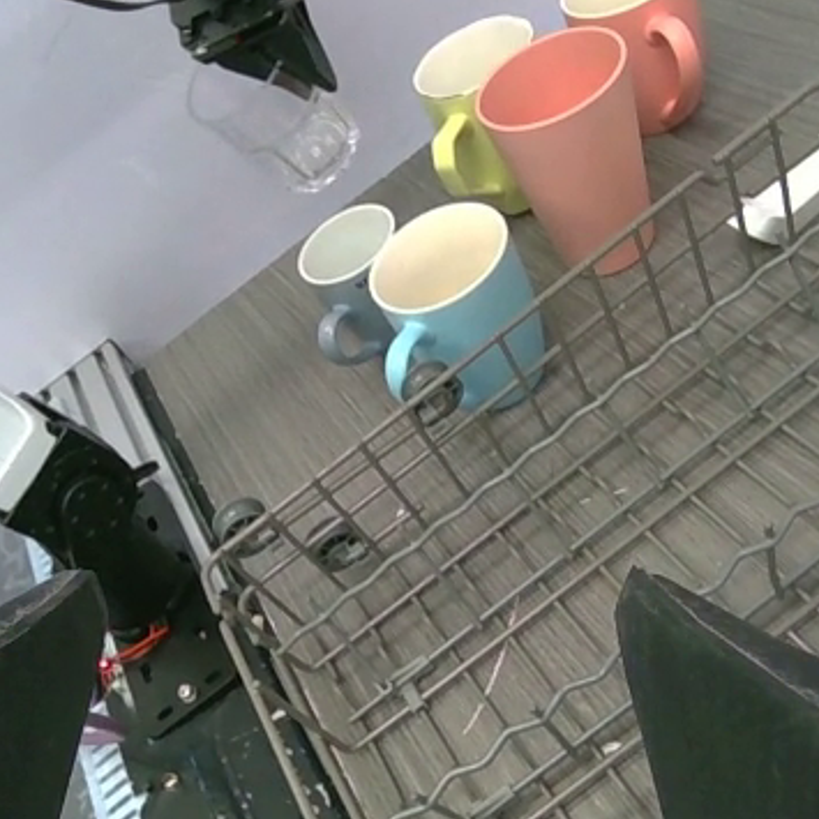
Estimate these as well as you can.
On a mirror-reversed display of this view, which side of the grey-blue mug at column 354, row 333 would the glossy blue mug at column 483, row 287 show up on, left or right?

Left

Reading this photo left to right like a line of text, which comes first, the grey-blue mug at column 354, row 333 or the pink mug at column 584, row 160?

The grey-blue mug

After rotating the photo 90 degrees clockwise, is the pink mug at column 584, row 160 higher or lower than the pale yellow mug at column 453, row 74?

Lower

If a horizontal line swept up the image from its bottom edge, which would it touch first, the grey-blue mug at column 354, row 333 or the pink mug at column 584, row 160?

The grey-blue mug

